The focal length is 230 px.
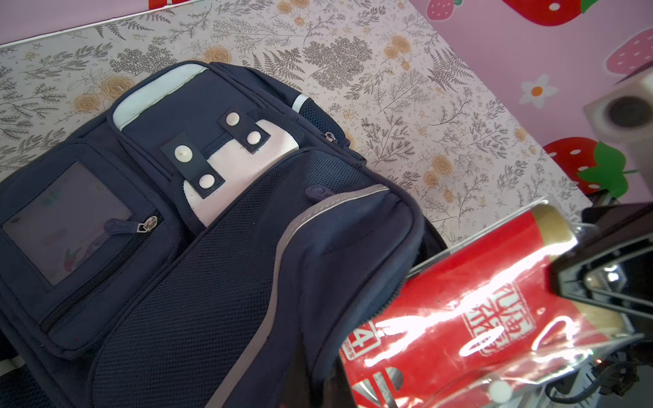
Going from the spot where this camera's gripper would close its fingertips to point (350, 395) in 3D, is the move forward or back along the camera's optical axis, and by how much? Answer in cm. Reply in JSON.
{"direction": "back", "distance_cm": 3.0}

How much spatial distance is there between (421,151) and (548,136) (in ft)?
1.137

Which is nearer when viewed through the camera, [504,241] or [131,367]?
[504,241]

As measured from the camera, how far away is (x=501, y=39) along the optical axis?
484 millimetres

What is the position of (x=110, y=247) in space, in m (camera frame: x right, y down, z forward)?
(-0.178, 0.026, 0.195)

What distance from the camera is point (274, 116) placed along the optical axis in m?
0.253

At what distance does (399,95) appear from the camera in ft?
1.408

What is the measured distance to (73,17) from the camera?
1.097ft

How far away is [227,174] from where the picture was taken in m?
0.227

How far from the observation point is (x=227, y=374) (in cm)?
15.3

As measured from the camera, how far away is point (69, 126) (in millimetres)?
288

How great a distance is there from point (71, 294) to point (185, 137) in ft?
0.509

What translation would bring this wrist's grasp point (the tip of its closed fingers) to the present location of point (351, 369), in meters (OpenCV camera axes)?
(0.021, 0.033, 0.037)

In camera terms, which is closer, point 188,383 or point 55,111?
point 188,383

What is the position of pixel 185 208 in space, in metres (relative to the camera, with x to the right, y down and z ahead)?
(-0.121, -0.005, 0.209)

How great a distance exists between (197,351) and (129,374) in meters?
0.045

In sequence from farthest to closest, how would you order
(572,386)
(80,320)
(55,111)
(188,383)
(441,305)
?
(572,386), (55,111), (80,320), (188,383), (441,305)

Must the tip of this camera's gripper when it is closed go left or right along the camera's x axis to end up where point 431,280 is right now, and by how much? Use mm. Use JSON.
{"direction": "right", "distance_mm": 68}

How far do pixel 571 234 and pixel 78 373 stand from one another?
0.339 meters

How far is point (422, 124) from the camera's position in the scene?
1.376ft

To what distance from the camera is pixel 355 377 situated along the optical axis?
0.431 feet

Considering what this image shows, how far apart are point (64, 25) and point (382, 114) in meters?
0.497

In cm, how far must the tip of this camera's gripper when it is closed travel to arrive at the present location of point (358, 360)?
5.2

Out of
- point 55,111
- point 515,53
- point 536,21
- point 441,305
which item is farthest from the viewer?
point 515,53

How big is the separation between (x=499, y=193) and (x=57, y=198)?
1.974 feet

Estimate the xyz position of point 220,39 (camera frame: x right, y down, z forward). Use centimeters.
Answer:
(-16.0, -27.2, 37.9)

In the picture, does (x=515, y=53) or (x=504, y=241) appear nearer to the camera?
(x=504, y=241)
